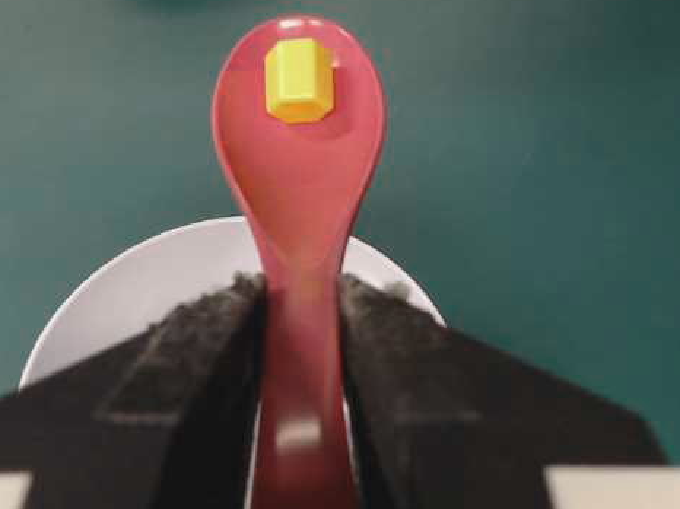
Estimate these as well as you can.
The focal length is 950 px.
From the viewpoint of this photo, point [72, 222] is 0.449 meters away.
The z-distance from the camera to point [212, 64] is 0.511 meters.
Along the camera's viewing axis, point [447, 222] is 0.446 meters out.
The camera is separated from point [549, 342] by 0.407 meters.
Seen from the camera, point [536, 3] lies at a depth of 0.538 meters.
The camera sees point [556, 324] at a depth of 0.412 meters.
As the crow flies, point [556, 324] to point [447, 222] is 0.071 meters.
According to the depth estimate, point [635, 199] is 0.453 meters from the camera.
